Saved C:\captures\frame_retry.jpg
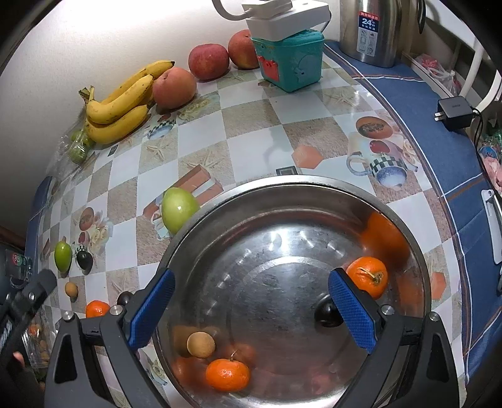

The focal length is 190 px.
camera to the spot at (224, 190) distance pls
19.5 cm

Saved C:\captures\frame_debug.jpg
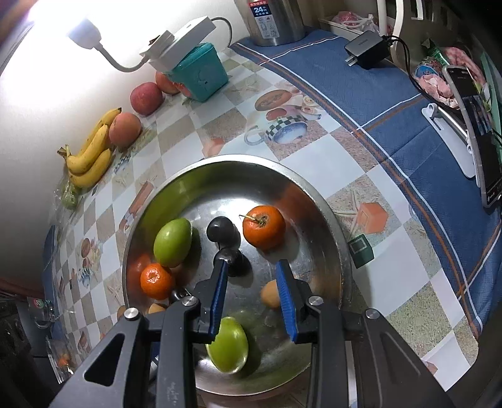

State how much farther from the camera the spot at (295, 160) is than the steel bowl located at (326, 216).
5.8 cm

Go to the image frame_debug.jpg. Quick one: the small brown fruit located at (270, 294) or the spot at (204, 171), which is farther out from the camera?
the spot at (204, 171)

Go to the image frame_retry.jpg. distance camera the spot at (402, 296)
11.6 cm

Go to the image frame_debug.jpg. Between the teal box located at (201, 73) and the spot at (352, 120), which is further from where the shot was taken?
the teal box located at (201, 73)

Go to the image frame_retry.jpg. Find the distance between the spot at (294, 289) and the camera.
15.3 cm

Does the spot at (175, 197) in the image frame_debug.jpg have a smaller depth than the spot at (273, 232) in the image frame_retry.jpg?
nope

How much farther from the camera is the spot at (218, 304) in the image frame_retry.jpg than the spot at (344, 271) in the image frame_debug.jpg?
4.2 cm

